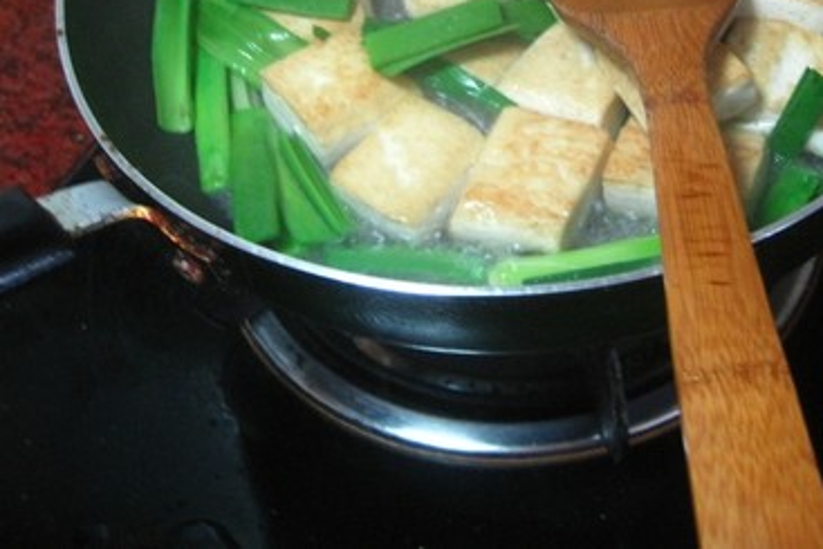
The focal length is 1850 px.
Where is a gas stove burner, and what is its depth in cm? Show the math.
Location: (492, 388)
Edges: (290, 388), (792, 326)
Span in pixels = √((792 − 290)² + (388 − 326)²) = 506 px
Real span ≈ 17.4 cm
Distance from the camera = focal length × real span / span in pixels = 1850 × 17.4 / 506 = 63.6 cm
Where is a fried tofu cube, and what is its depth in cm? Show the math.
Location: (642, 169)
Edges: (604, 178), (765, 155)
Span in pixels = √((765 − 604)² + (178 − 155)²) = 163 px
Real span ≈ 5.6 cm
Distance from the camera = focal length × real span / span in pixels = 1850 × 5.6 / 163 = 63.6 cm
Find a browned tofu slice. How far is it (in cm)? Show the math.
Location: (530, 182)
Edges: (460, 243), (595, 126)
Span in pixels = √((595 − 460)² + (243 − 126)²) = 179 px
Real span ≈ 6.0 cm
Distance from the camera = focal length × real span / span in pixels = 1850 × 6.0 / 179 = 62.0 cm
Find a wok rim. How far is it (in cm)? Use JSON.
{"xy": [512, 292], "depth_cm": 53.8}
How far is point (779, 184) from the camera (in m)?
0.647
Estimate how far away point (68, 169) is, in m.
0.712
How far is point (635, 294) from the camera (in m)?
0.545
